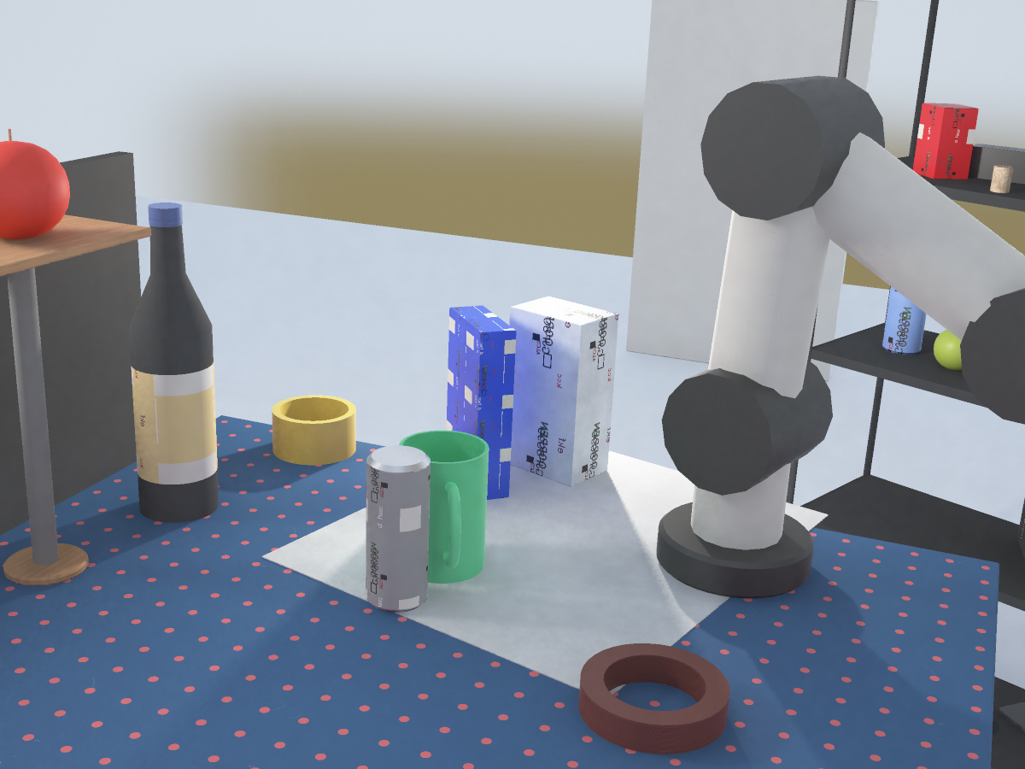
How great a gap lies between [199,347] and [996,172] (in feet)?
4.414

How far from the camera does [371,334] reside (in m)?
4.470

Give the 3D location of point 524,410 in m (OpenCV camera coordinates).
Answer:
(0.012, 0.028, 1.347)

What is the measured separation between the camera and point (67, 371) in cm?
139.6

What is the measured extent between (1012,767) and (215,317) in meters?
3.251

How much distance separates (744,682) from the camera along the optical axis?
3.222 feet

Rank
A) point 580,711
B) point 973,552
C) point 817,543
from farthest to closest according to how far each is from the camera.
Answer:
point 973,552
point 817,543
point 580,711

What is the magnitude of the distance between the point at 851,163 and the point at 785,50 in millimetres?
3105

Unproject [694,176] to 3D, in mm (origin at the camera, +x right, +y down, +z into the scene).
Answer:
(599, -687, 4139)

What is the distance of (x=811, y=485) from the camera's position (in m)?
3.329

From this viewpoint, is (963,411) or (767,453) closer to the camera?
(767,453)

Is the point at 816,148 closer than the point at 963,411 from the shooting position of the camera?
Yes

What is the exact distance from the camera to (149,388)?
45.94 inches

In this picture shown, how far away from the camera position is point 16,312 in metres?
1.025

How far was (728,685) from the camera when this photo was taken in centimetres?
93.0

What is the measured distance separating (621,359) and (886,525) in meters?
2.071

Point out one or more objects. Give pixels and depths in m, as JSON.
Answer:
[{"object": "can", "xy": [397, 528], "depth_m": 1.031}, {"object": "mug", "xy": [455, 502], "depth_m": 1.058}]

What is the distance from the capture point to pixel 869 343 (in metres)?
2.277
